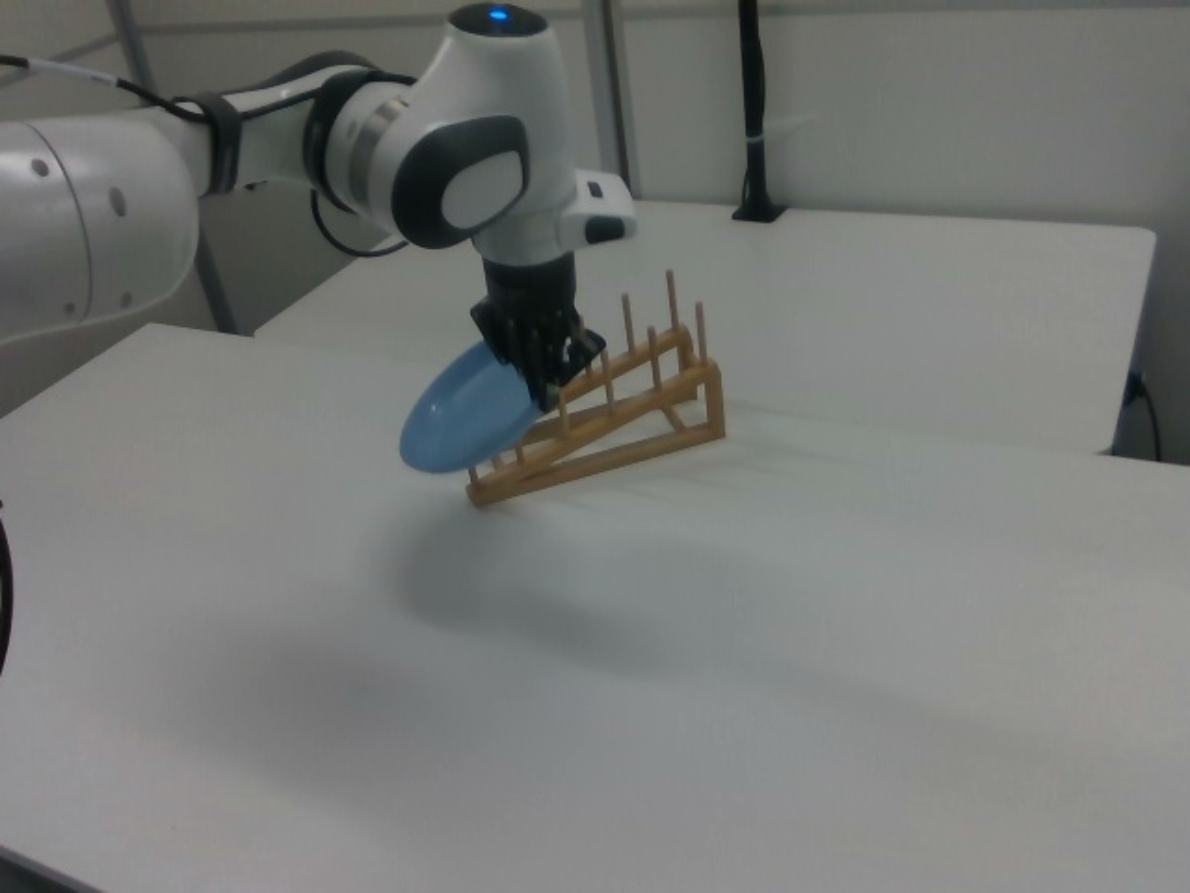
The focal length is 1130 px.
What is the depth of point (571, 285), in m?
0.917
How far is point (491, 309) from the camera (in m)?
0.977
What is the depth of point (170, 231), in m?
0.609
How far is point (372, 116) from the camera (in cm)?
75.2
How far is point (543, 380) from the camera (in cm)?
98.3
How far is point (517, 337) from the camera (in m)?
0.959
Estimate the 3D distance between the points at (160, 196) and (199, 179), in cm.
14.1
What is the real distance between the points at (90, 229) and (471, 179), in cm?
25.8
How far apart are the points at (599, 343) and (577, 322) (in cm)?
2.5
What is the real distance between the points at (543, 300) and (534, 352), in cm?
6.9
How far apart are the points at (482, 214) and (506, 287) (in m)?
0.126
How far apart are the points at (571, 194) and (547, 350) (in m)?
0.152
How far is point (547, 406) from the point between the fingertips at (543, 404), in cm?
1.3
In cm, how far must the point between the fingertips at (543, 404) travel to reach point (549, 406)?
1.5
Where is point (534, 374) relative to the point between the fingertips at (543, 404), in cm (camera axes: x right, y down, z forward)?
-0.7, -2.5, -2.7
